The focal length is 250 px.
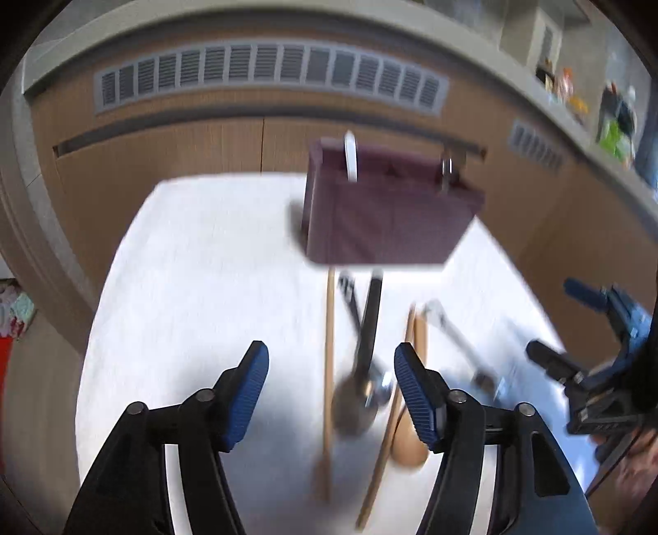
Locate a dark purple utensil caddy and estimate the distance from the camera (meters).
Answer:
(383, 214), 0.214 meters

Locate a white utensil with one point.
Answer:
(350, 157)

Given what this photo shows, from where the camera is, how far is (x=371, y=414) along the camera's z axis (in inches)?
6.58

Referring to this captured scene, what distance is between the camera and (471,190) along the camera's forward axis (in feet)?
0.81

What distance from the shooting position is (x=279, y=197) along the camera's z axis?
33.5cm

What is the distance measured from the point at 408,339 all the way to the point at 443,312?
0.196ft

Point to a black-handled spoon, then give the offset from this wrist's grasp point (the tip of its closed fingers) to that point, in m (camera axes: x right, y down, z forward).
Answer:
(362, 395), offset (0.025, 0.053, 0.044)

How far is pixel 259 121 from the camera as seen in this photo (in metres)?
0.32

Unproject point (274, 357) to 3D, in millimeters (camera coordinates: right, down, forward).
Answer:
(-42, 62, 186)

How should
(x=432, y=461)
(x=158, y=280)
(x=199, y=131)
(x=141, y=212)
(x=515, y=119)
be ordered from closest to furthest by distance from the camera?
(x=432, y=461), (x=158, y=280), (x=141, y=212), (x=199, y=131), (x=515, y=119)

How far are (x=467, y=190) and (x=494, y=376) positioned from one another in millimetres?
207

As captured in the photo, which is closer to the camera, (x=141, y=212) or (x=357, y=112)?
(x=141, y=212)

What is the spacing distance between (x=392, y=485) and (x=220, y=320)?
0.615ft

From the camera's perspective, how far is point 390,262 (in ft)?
0.88

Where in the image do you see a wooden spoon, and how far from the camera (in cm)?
(411, 445), 14.5 cm

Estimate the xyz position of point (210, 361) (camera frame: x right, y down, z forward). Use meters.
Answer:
(-0.091, 0.064, 0.171)

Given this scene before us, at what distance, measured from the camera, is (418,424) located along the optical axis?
0.08 m

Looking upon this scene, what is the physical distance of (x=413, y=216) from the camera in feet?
0.73

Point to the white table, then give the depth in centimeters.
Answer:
(198, 268), 22.8 centimeters

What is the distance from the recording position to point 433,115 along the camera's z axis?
345 millimetres

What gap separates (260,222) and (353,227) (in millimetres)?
127

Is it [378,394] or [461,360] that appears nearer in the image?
[378,394]
